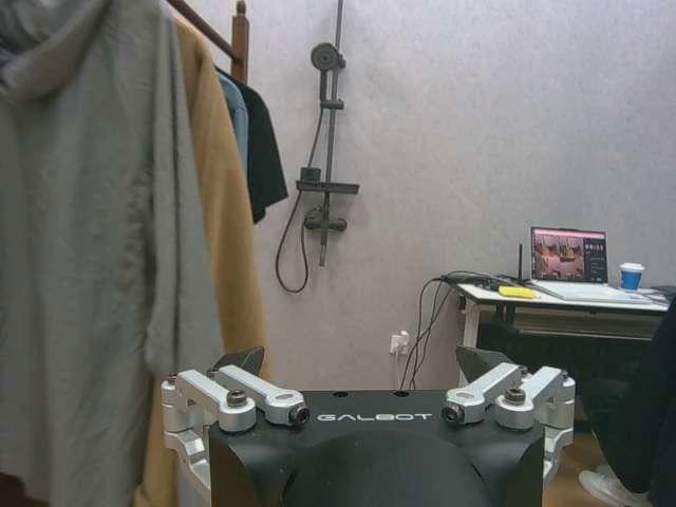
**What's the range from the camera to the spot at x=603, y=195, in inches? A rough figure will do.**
76

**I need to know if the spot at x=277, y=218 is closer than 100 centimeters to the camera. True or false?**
false

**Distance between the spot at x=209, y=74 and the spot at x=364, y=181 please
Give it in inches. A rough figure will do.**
57

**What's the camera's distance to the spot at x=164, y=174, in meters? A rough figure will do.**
0.41

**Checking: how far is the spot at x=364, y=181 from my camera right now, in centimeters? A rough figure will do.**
191

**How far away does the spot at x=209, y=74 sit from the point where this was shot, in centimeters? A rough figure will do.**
49

